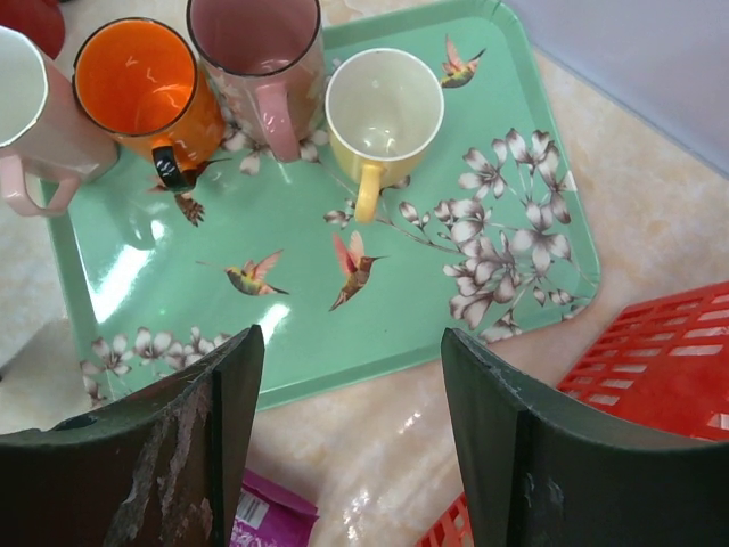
Which direction should the gripper move sideways to line up with the tray @ (502, 267)? -> right
The mug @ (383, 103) stays put; if you carried the tray @ (502, 267) there, would you move it right or left across the image? -> left
Direction in the image for moving the mug to the tray @ (502, 267)? Answer up or down. -> down
Moving forward 30 cm, would the gripper's fingertips go farther than the tray @ (502, 267)? -> Yes
